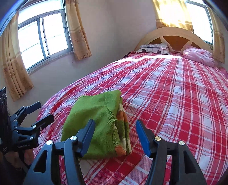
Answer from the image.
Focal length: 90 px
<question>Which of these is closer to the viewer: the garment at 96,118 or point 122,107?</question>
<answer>the garment at 96,118</answer>
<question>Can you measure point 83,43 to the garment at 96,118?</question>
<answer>1408 mm</answer>
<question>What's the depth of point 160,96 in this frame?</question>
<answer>354 mm</answer>
